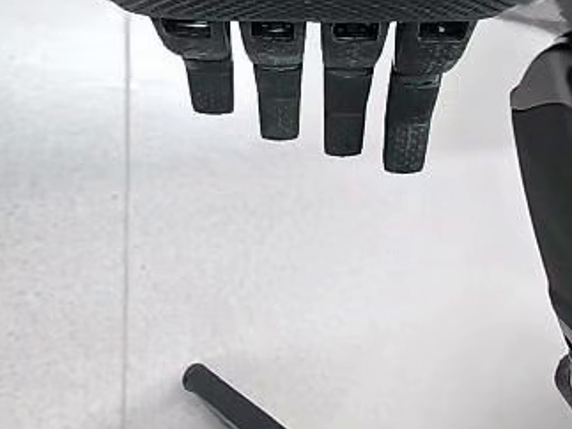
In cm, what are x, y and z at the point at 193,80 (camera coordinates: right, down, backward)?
(-2.7, -4.0, -15.8)

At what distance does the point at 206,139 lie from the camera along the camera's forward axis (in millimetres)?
609

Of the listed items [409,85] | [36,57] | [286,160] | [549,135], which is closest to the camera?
[549,135]

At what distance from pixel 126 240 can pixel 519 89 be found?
0.538 m

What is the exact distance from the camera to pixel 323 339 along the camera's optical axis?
80.5cm

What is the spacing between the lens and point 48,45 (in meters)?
0.487

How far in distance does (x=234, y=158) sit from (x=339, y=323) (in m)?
0.326

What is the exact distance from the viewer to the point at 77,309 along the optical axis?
55.0 cm

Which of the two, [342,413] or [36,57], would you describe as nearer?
[36,57]

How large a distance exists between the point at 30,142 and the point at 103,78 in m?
0.091

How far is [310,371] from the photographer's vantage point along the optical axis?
797mm

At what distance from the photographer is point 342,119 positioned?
17.0cm

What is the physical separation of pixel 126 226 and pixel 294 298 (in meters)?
0.276

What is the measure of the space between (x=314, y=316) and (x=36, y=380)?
0.374 meters

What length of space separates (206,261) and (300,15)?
56.4cm

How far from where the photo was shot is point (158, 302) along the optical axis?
60.8cm

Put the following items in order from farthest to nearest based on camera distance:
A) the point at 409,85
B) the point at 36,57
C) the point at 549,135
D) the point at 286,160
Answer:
the point at 286,160
the point at 36,57
the point at 409,85
the point at 549,135

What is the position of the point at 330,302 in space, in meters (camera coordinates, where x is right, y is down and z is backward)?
(0.068, 0.129, -0.801)

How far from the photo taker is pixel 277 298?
0.726m

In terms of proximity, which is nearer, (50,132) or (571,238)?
(571,238)

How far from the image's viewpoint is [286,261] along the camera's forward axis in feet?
2.377

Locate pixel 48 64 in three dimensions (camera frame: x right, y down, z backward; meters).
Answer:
(-0.214, -0.136, -0.491)
